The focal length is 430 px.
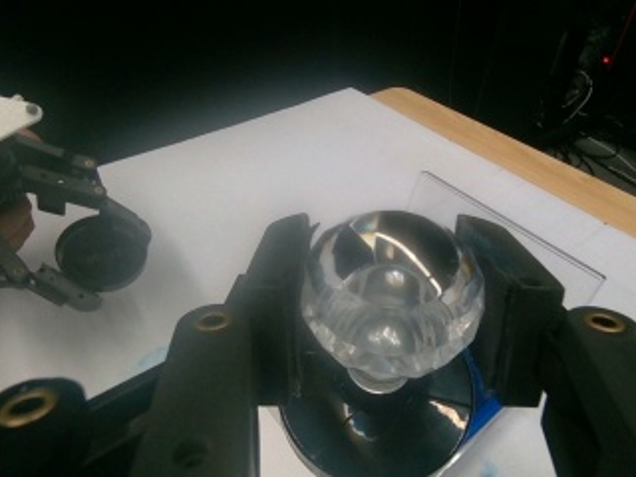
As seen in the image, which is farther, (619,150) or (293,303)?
(619,150)

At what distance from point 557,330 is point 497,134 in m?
0.554

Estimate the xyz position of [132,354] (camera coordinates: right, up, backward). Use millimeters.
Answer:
(-130, -82, -312)

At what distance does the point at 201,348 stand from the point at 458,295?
1.80 inches

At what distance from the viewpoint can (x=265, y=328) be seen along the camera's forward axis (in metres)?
0.077

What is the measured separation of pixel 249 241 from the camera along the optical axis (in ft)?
1.295

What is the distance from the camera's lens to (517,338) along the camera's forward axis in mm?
75

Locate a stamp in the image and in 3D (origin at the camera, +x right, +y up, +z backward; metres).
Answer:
(394, 289), at (0.014, -0.009, -0.080)

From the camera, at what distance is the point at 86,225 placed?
306 mm

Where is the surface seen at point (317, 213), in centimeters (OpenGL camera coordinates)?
(0.0, 2.4, -42.2)

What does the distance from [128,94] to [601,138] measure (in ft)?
6.139

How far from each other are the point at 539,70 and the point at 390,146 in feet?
3.872

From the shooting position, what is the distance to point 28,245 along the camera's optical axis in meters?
0.408

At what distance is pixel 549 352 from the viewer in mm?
71

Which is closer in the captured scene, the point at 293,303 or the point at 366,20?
the point at 293,303

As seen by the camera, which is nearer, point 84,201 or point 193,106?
point 84,201

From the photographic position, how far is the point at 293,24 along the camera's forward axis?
1.264 m

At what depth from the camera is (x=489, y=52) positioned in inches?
54.66
